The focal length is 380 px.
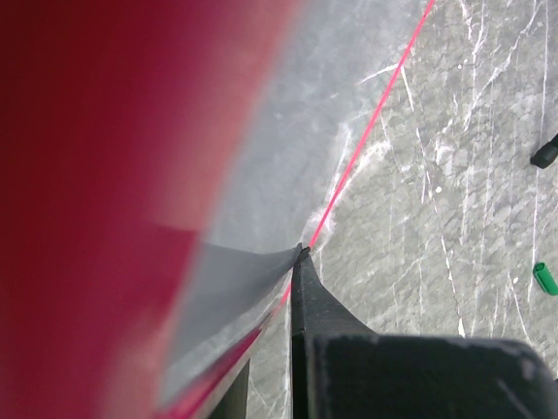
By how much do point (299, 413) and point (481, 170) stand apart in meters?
0.376

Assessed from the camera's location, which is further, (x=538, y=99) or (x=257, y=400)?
(x=538, y=99)

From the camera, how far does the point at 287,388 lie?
0.297 m

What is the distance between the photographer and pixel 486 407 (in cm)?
3.1

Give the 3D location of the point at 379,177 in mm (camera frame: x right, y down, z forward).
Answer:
(88, -28, 328)

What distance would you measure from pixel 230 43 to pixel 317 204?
145mm

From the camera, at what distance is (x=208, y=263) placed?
0.637ft

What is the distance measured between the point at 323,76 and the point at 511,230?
0.258 meters

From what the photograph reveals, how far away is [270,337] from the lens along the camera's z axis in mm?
291

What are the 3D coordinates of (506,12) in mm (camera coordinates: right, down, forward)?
(234, -203, 384)

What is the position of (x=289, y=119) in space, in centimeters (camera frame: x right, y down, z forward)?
(0.8, -7.0, 29.5)

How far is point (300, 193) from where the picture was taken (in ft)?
0.984

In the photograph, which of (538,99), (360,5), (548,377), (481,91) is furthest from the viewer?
(538,99)

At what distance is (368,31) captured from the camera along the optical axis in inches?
12.71

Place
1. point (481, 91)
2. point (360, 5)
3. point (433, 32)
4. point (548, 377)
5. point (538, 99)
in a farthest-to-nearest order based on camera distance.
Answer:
1. point (538, 99)
2. point (481, 91)
3. point (433, 32)
4. point (360, 5)
5. point (548, 377)

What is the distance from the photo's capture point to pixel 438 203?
35.2 cm

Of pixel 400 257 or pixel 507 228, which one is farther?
pixel 507 228

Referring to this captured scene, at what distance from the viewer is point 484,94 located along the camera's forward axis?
37.3 centimetres

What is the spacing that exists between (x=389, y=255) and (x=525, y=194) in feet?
0.610

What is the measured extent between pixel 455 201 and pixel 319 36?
19.7 cm

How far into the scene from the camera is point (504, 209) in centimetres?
38.4

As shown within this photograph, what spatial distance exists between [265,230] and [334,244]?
6.4cm

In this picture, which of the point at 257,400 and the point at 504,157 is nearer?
the point at 257,400
